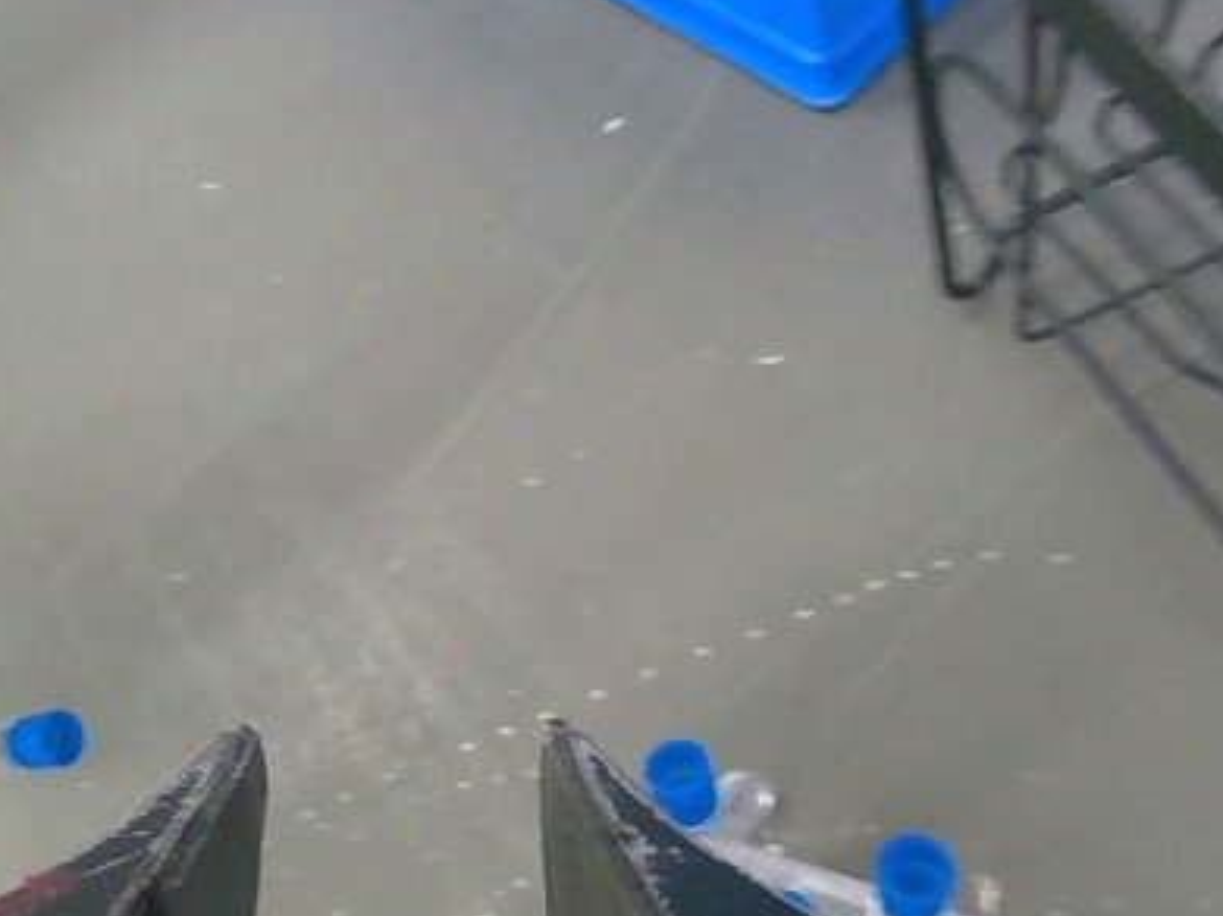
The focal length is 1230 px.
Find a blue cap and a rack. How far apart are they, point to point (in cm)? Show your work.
Blue cap: pixel (917, 873), depth ≈ 20.7 cm
Rack: pixel (1180, 152), depth ≈ 18.0 cm
Offset in the image plane ≈ 11.7 cm
Depth offset = 20.7 - 18.0 = 2.7 cm
Total distance = sqrt(offset in the image plane^2 + depth offset^2) = sqrt(11.7^2 + 2.7^2) = 12.0 cm
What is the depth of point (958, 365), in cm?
33.6
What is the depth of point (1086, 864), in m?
0.28
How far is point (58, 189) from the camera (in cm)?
51.2
